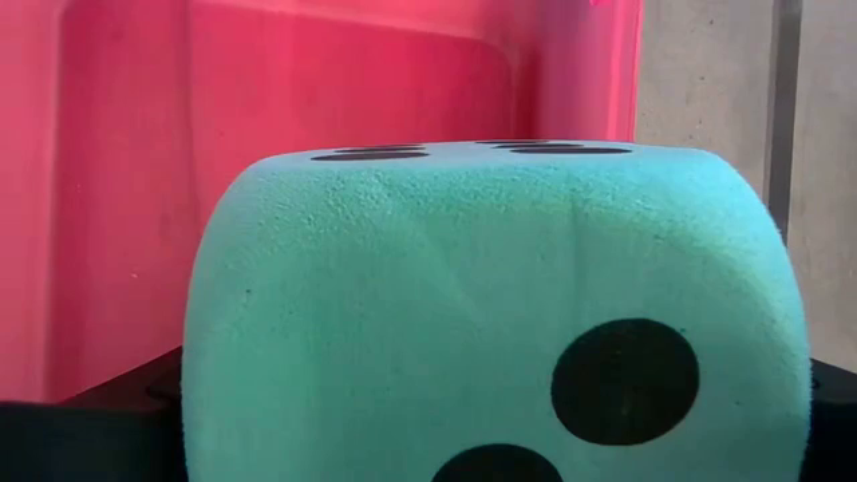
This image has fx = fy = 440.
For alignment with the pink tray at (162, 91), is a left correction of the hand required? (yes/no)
yes
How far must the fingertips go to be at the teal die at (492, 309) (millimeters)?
59 mm
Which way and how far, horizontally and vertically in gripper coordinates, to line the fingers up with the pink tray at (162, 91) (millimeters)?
left: 105 mm, up: 51 mm
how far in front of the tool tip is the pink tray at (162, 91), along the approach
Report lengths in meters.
0.069 m
